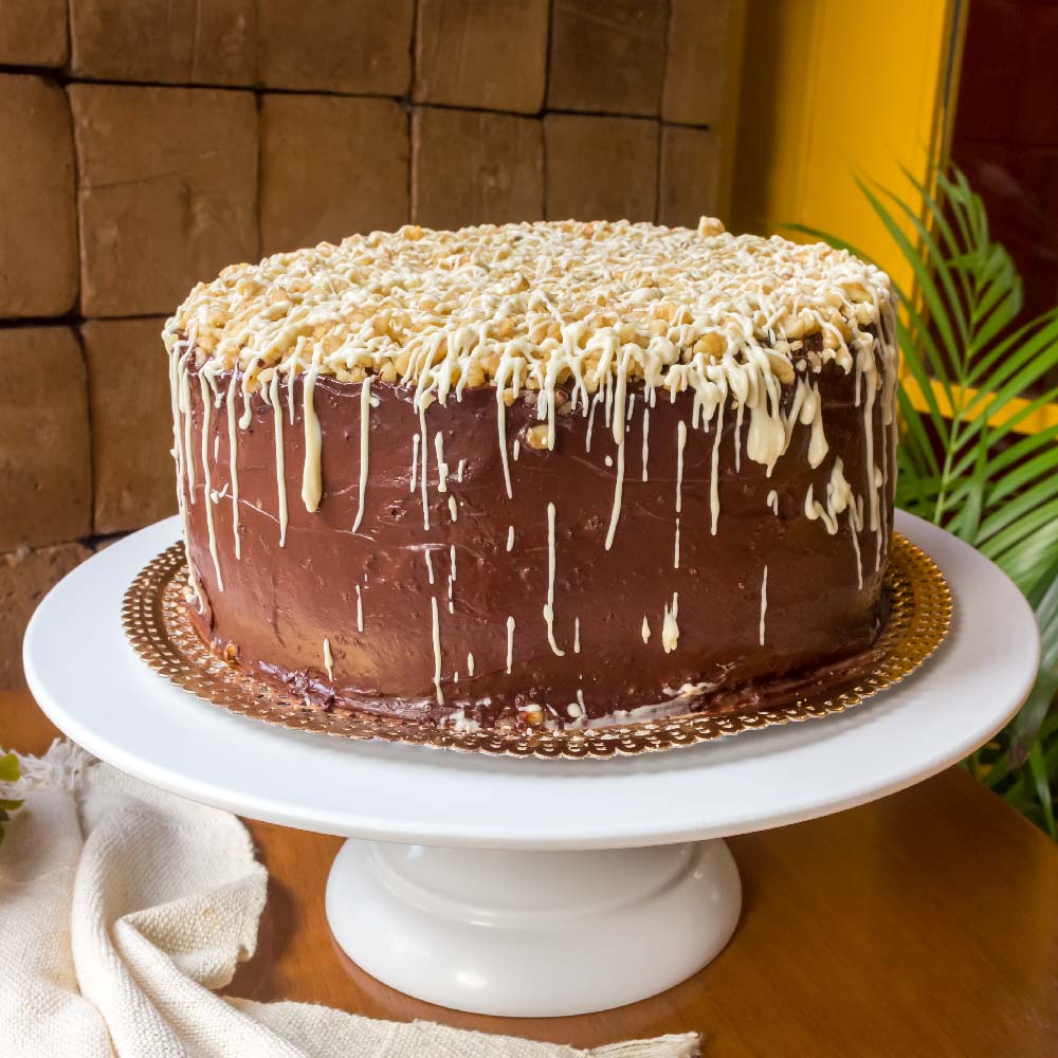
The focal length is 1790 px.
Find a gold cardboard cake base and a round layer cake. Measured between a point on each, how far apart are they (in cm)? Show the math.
Gold cardboard cake base: at (636, 736), depth ≈ 54.9 cm
Round layer cake: at (540, 468), depth ≈ 54.2 cm
Difference across the image ≈ 8.8 cm
Depth difference = 54.9 − 54.2 = 0.7 cm
Distance = √(difference across the image² + depth difference²) = √(8.8² + 0.7²) = 8.8 cm
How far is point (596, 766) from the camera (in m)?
0.541
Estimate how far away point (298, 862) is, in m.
0.673
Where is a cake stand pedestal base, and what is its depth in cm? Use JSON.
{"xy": [533, 920], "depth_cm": 59.5}
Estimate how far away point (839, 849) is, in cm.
67.6
